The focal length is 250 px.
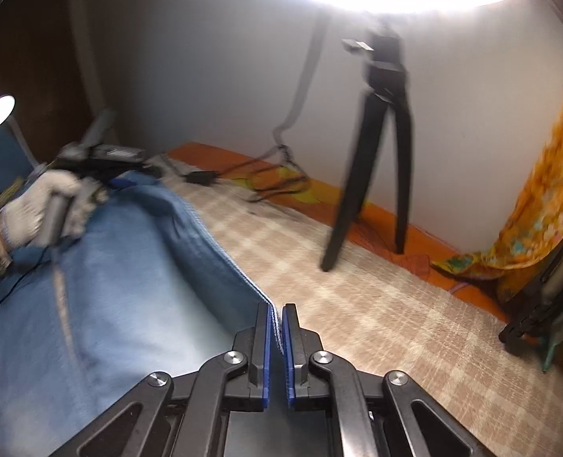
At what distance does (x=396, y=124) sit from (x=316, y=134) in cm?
19.3

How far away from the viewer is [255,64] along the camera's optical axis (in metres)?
0.33

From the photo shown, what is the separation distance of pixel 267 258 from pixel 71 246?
0.27 metres

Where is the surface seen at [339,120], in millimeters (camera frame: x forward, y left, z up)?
(304, -80, 147)

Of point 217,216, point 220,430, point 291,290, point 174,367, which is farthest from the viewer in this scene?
point 217,216

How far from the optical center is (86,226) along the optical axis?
25.2 cm

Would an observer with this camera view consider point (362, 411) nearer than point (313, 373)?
Yes

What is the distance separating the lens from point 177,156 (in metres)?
0.48

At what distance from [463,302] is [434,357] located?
0.242 feet

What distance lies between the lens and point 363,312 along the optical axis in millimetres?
196

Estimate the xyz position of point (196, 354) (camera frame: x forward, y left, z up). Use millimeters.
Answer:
(160, 64, -95)

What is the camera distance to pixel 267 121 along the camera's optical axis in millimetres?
382

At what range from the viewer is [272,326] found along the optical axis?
101 millimetres

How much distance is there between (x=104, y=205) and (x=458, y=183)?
0.42m

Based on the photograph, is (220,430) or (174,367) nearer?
(220,430)

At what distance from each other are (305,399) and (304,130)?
0.35 metres

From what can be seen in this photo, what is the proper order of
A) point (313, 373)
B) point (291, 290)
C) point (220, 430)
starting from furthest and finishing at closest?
point (291, 290), point (313, 373), point (220, 430)

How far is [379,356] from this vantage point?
0.16m

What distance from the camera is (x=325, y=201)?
1.072ft

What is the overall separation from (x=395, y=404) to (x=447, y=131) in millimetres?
250

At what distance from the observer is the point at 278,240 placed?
0.894 ft

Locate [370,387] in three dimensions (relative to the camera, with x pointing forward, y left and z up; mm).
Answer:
(62, -29, -50)
